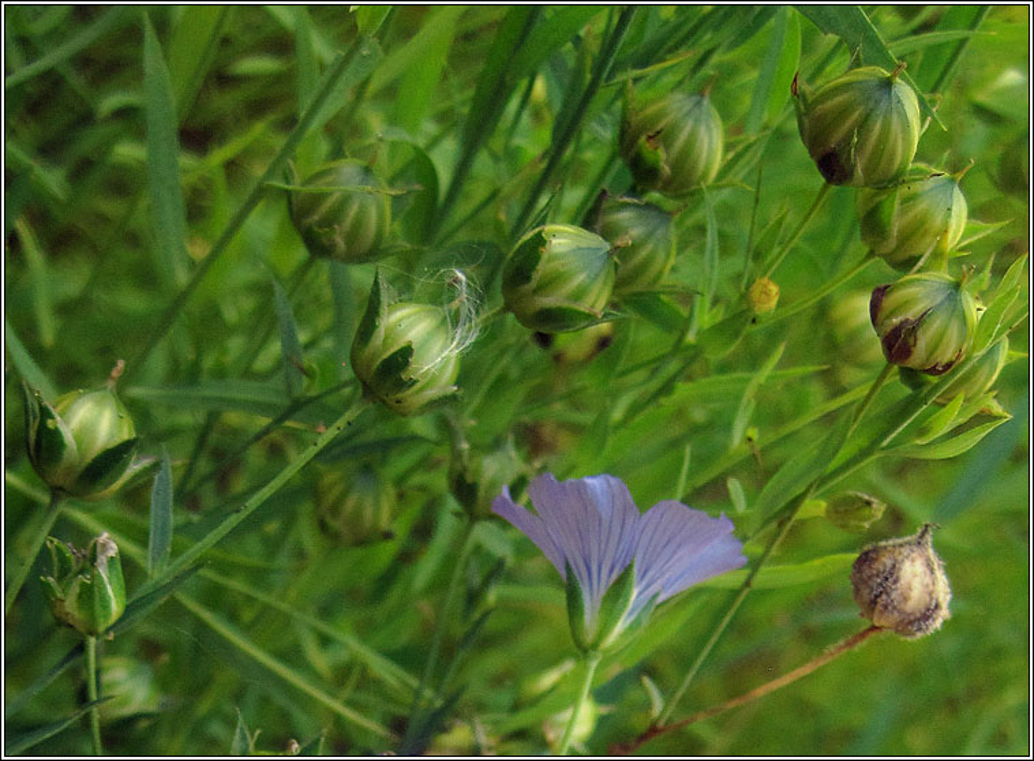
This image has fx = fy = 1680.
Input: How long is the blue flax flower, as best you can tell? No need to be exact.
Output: That's around 2 centimeters.
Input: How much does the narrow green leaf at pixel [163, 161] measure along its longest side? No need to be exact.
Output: 2 centimeters end to end.
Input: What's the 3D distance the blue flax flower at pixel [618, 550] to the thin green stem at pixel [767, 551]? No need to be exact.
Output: Around 1 centimeter.
